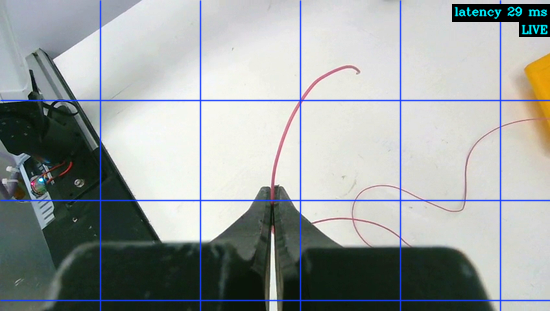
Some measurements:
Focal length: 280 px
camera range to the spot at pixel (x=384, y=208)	33.3 cm
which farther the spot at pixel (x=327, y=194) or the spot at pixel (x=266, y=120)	the spot at pixel (x=266, y=120)
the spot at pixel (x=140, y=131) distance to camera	45.4 cm
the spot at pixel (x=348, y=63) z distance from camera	43.3 cm
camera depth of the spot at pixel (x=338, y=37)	45.9 cm
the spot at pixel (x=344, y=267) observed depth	3.1 cm
